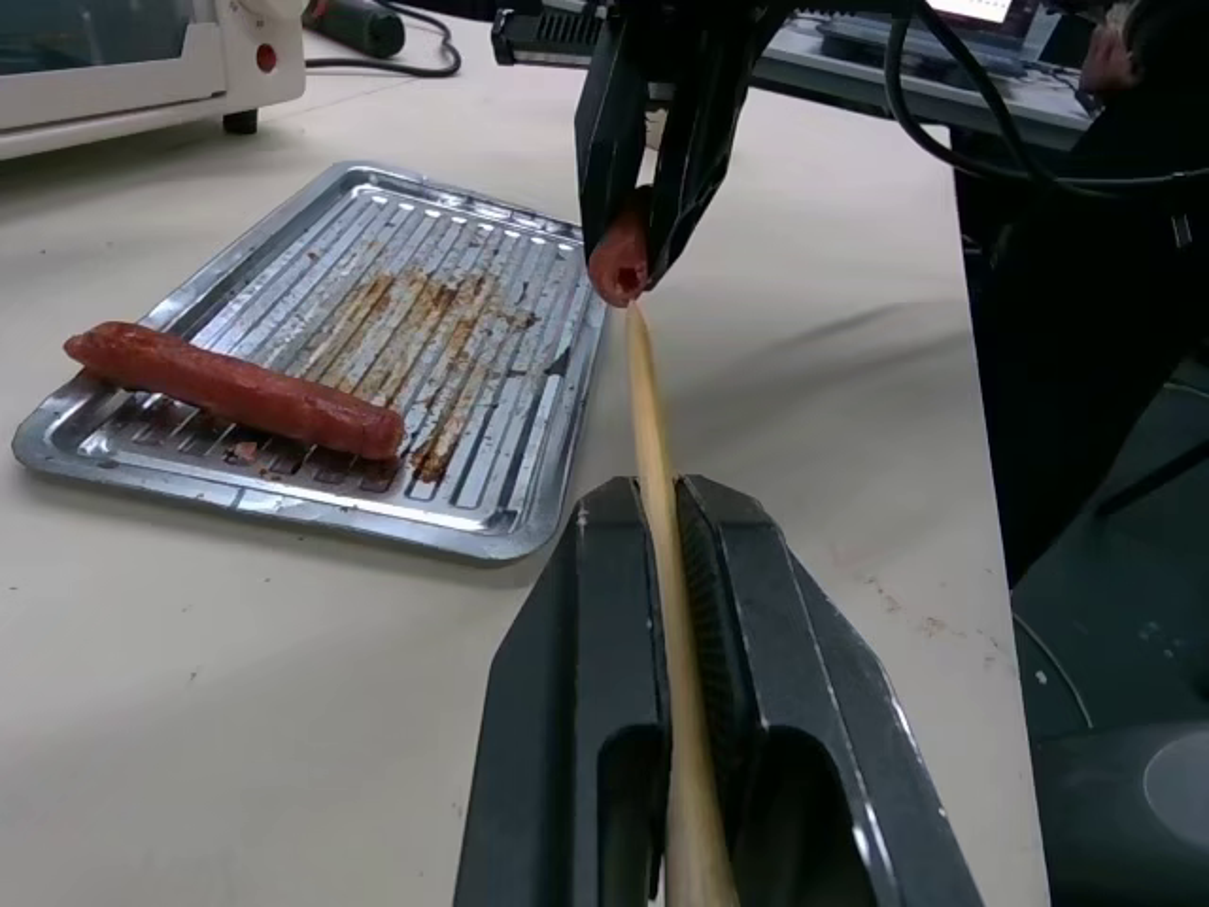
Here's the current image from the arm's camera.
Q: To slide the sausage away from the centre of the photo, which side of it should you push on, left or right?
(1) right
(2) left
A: 1
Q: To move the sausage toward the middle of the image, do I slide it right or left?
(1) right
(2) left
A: 1
